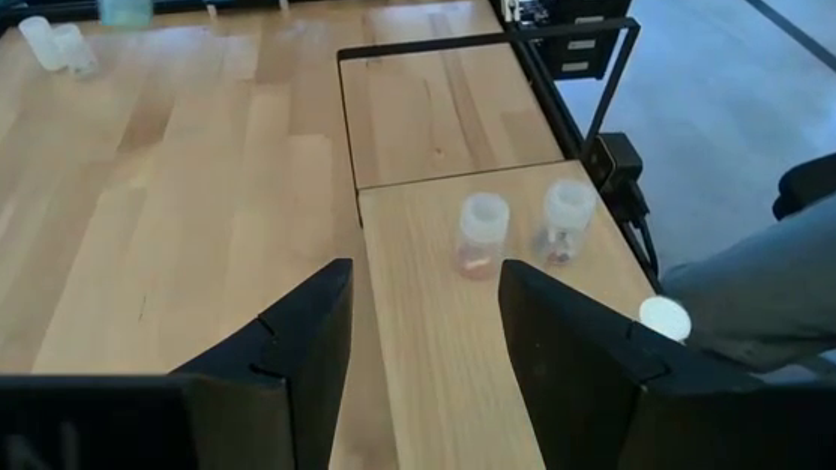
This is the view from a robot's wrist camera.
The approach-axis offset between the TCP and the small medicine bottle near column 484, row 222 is 19.7 centimeters.
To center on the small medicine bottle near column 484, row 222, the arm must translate right.
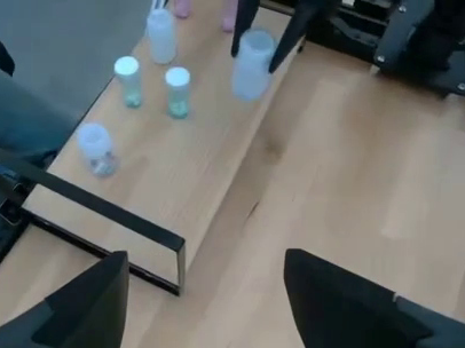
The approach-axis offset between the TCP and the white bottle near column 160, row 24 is 38.4 centimeters.
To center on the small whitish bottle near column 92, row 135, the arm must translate left.
